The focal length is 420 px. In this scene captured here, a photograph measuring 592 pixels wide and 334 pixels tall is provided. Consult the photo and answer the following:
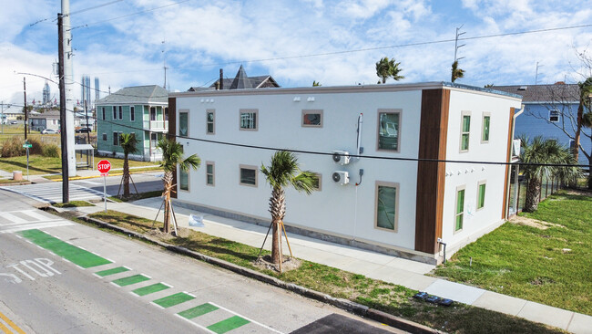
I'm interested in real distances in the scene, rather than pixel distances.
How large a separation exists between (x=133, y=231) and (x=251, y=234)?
16.5 ft

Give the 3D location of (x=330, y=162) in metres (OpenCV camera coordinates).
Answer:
(1.35, -0.16, 16.48)

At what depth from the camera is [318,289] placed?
1163 centimetres

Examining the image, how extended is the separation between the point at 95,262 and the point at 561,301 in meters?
13.9

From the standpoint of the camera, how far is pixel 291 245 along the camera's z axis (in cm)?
1595

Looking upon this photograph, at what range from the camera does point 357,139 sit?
1562 centimetres

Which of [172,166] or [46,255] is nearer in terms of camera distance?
[46,255]

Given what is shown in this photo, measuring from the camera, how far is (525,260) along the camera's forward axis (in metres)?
14.2

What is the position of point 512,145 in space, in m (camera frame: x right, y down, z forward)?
(10.52, -1.04, 20.27)

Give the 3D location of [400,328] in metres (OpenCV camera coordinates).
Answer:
(2.44, 3.78, 9.75)

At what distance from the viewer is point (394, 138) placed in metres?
14.8

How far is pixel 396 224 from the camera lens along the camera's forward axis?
1477 centimetres

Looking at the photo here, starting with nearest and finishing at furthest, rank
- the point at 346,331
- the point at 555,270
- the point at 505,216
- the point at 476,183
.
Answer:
the point at 346,331
the point at 555,270
the point at 476,183
the point at 505,216

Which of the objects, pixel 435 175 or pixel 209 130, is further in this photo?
pixel 209 130

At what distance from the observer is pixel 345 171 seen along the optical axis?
1609cm

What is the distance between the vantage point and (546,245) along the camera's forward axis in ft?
52.7

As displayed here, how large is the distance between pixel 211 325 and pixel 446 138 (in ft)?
31.5

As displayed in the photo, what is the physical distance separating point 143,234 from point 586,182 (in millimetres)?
31935

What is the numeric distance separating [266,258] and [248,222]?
5.77 metres

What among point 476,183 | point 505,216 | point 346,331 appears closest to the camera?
point 346,331

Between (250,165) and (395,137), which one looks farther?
(250,165)

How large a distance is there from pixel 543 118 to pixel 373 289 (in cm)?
3429

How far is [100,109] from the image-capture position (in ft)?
166
